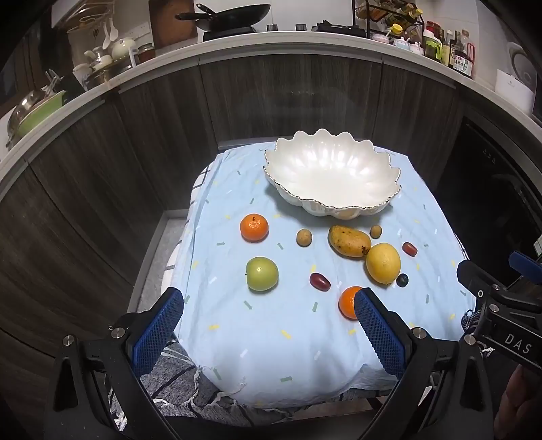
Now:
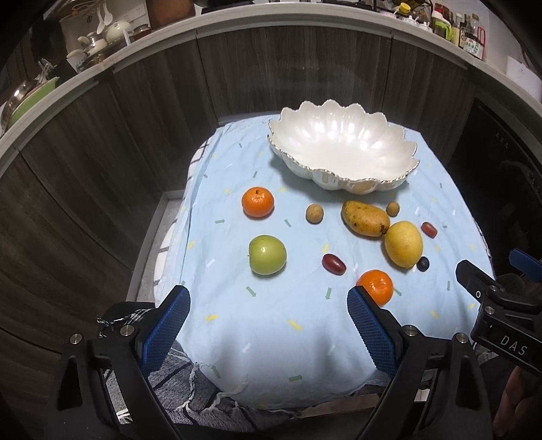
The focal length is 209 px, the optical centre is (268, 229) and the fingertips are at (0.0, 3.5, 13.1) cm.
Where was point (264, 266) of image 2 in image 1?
[259, 283]
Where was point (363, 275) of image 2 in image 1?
[345, 291]
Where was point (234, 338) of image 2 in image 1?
[233, 345]
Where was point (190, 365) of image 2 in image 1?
[194, 368]
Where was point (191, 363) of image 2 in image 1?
[195, 366]
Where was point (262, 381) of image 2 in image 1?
[258, 382]
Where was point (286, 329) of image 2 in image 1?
[279, 337]
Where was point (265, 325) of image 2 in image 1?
[260, 333]
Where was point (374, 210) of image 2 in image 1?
[356, 234]
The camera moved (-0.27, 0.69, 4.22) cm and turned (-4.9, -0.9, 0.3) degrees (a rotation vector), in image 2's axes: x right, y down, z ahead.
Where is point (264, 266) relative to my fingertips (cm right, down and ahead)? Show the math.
Same point in image 1: (259, 283)
Lens distortion: small
Corrected for the turn = (259, 283) rotated by (4.9, 0.9, -0.3) degrees = (263, 264)
Shift in y = 264 − 266 = -2 px, too small to triangulate
Estimated depth ≈ 23.2 cm
Right of the camera = (x − centre x) × depth ÷ focal length = (264 − 268) × 23.2 ÷ 209 = -0.4 cm
Down from the camera = (y − centre y) × depth ÷ focal length = (266 − 229) × 23.2 ÷ 209 = 4.1 cm
From the fingertips = (right, down, depth) − fingertips = (-0.4, 4.1, 23.2) − (0.0, 3.5, 13.1) = (-0.4, 0.6, 10.1) cm
Is that point where the fingertips would close? no
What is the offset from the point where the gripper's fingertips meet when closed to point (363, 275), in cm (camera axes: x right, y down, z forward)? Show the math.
Same point in image 1: (345, 291)
Lens distortion: too large to triangulate
Estimated depth ≈ 22.3 cm
Right of the camera ≈ 11.2 cm
Down from the camera ≈ 5.4 cm
From the fingertips = (right, down, depth) − fingertips = (11.2, 5.4, 22.3) − (0.0, 3.5, 13.1) = (11.2, 1.9, 9.2) cm
Is that point where the fingertips would close? no
